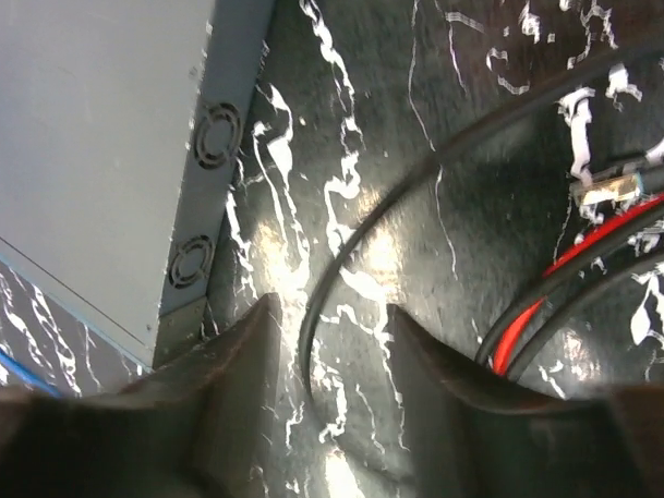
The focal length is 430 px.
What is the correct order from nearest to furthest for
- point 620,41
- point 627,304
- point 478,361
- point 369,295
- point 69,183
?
point 478,361
point 620,41
point 627,304
point 369,295
point 69,183

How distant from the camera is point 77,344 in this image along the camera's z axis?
15.22 inches

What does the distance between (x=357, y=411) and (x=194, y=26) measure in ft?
0.74

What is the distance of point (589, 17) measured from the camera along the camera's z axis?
0.538ft

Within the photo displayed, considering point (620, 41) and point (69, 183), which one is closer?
point (620, 41)

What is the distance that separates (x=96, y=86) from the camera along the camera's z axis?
0.23 meters

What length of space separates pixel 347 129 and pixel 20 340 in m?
0.42

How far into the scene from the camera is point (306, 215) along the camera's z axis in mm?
243

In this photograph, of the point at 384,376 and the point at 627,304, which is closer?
the point at 627,304

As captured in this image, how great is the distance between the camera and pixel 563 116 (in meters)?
0.18

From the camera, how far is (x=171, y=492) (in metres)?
0.07

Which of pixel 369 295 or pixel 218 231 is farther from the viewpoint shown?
pixel 218 231

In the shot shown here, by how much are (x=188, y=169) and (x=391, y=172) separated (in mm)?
104

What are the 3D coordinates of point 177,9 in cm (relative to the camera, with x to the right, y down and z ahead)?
(-7.1, -11.0, 19.7)

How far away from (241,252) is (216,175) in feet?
0.17

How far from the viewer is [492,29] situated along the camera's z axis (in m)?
0.18

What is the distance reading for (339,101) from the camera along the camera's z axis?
0.22 meters

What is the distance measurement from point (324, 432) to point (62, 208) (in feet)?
0.73

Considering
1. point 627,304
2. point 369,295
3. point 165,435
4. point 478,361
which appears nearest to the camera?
point 165,435

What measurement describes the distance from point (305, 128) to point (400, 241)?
7.9 cm

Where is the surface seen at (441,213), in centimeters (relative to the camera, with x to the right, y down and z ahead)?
(5.3, -1.8, 20.9)

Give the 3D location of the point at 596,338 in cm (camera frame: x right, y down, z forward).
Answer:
(12.0, 4.1, 19.1)

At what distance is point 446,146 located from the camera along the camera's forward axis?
20.0cm
